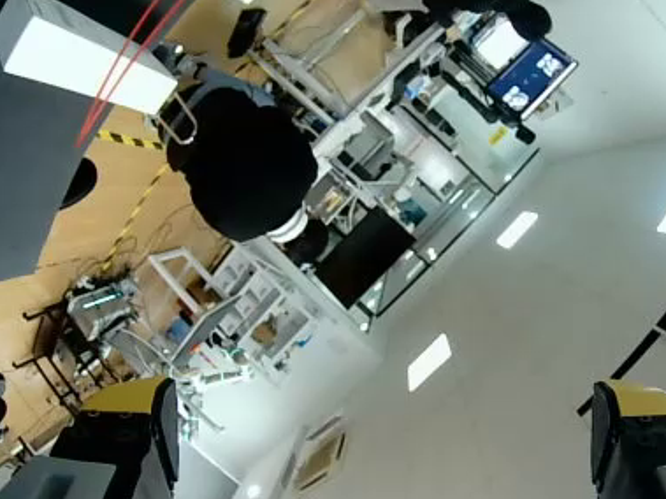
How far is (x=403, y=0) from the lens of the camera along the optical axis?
1717mm

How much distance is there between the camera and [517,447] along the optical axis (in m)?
1.676

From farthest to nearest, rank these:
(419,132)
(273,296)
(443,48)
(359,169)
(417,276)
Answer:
1. (417,276)
2. (419,132)
3. (273,296)
4. (359,169)
5. (443,48)

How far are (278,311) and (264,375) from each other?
953 millimetres

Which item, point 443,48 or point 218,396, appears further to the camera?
point 218,396

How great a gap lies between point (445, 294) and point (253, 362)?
2.827 metres

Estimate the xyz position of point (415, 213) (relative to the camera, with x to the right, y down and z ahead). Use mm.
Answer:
(1396, -609, 6162)

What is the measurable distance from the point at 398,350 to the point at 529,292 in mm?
2281

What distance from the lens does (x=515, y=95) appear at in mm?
2027

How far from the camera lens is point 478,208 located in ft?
19.615

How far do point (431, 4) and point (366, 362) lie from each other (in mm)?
4540

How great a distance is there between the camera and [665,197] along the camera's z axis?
1902 millimetres

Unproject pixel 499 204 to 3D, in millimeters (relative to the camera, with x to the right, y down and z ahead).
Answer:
(2775, -735, 5718)

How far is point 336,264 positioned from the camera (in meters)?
2.320

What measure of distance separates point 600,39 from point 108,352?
491.5cm

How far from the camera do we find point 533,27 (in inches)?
49.70

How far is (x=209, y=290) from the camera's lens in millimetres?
4576

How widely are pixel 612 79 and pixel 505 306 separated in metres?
2.474

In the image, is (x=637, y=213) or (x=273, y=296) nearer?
(x=637, y=213)

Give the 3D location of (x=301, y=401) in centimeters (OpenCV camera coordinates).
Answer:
(-51.1, 221.9, 511.3)

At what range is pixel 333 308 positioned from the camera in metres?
5.146

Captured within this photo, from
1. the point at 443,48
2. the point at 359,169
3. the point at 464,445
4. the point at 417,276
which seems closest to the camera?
the point at 443,48
